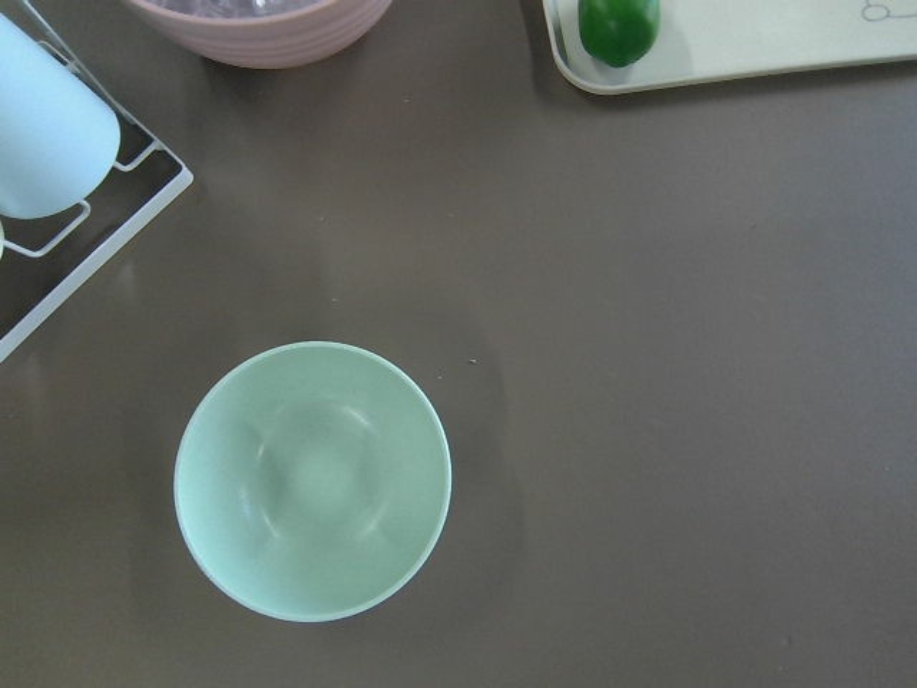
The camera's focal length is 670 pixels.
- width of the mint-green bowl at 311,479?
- approximately 135 millimeters
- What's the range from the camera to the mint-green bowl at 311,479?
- approximately 378 millimeters
